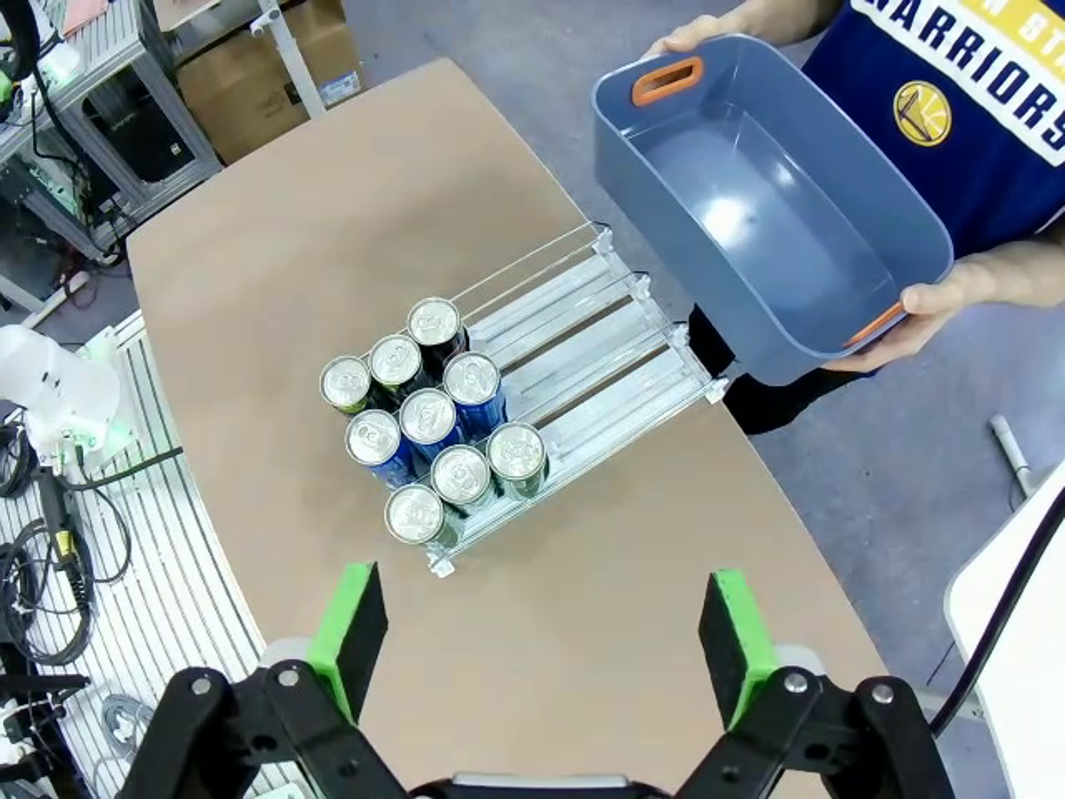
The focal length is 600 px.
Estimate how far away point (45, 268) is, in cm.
170.4
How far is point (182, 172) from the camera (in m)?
1.729
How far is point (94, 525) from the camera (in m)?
0.780
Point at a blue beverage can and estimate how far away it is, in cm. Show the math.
Position in the image: (426, 415)
Opposite edges: (412, 393), (445, 447)
Apparent size = √((445 − 412)² + (447 − 393)²) = 63 px
True size ≈ 5.7 cm
Distance from the camera = focal length × true size ÷ apparent size = 600 × 5.7 ÷ 63 = 54.3 cm
